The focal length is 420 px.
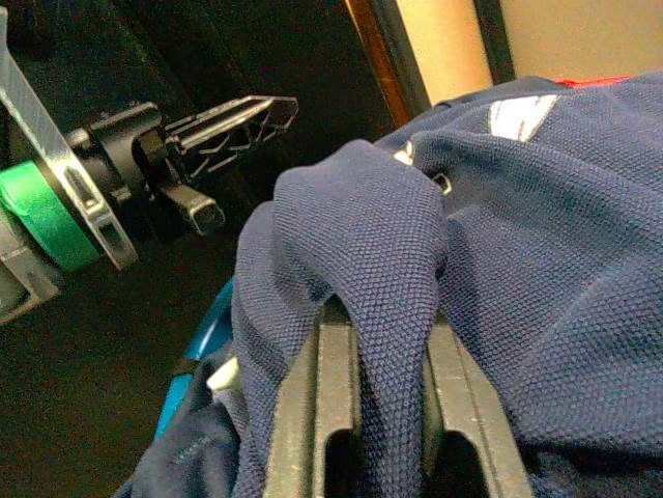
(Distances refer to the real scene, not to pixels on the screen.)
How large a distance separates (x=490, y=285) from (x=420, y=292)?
0.098ft

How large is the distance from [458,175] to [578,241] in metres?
0.046

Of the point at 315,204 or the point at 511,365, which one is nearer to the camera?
the point at 511,365

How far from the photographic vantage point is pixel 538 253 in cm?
10.2

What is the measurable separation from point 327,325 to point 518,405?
0.039 m

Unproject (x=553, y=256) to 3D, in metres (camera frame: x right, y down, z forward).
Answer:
(0.053, 0.004, 0.099)

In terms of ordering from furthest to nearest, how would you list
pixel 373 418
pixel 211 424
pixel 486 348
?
pixel 211 424 > pixel 486 348 > pixel 373 418

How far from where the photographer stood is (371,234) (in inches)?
3.59

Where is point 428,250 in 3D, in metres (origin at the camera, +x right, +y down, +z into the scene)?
(0.021, 0.002, 0.090)

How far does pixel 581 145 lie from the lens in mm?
117

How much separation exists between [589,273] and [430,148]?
0.071 meters

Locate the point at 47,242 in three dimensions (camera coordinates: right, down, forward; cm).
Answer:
(-9.7, 0.0, 14.3)

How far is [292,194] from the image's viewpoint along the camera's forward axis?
0.126m

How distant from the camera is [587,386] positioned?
0.244ft

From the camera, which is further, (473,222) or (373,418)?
(473,222)

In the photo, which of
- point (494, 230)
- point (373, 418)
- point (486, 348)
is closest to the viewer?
point (373, 418)

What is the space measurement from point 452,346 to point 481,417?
0.014 meters

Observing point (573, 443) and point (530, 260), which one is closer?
point (573, 443)

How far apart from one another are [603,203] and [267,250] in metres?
0.091

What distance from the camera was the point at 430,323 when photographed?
3.07 inches

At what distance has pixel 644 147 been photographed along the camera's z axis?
10.7 cm

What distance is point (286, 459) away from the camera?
0.202 feet

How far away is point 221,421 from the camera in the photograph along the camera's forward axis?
0.135m
